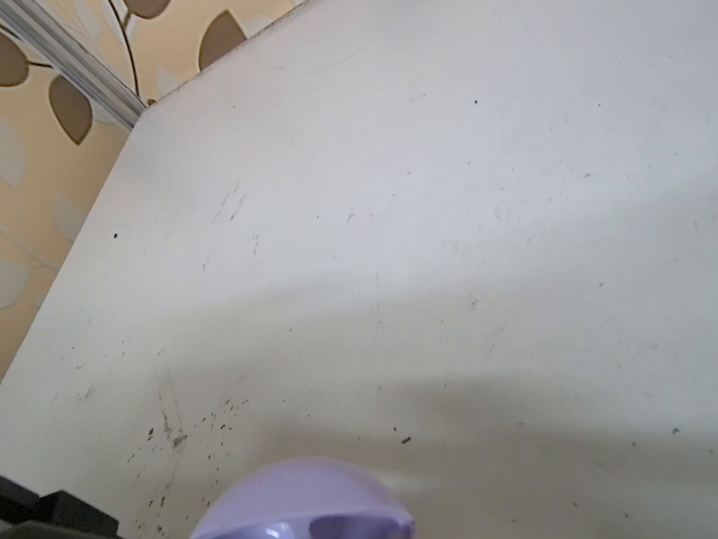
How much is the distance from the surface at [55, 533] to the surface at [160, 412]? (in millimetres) ~193 mm
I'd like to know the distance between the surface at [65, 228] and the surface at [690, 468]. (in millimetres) ~720 mm
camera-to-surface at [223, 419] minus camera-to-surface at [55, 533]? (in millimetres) ~147 mm
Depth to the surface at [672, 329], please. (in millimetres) ~163 mm
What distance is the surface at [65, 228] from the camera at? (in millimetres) ~650 mm
